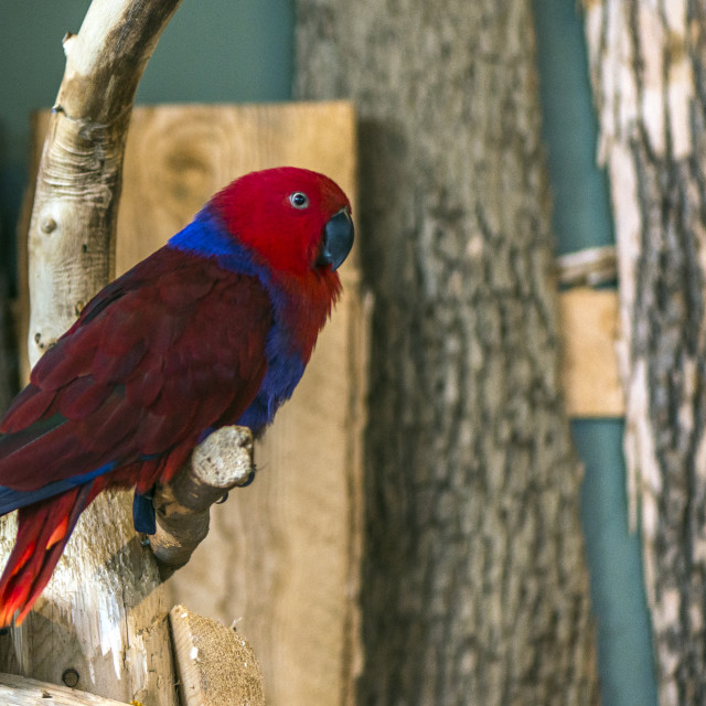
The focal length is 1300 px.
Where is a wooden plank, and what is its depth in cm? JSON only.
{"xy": [590, 353], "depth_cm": 111.5}
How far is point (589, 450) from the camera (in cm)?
113.0
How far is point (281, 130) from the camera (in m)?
1.032
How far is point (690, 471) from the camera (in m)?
1.094
